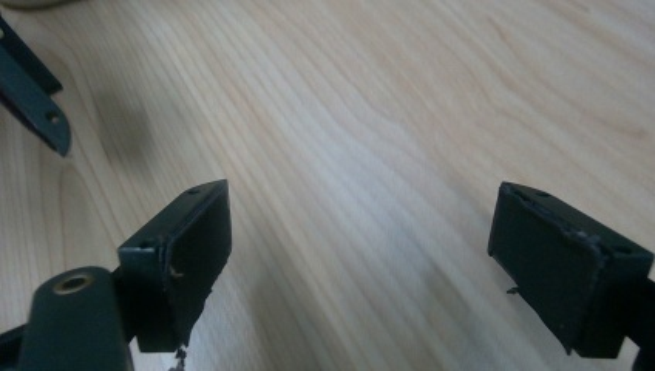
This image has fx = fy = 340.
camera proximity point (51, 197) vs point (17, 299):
point (17, 299)
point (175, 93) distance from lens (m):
0.16
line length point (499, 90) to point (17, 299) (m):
0.21
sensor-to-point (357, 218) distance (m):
0.13
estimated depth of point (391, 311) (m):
0.11
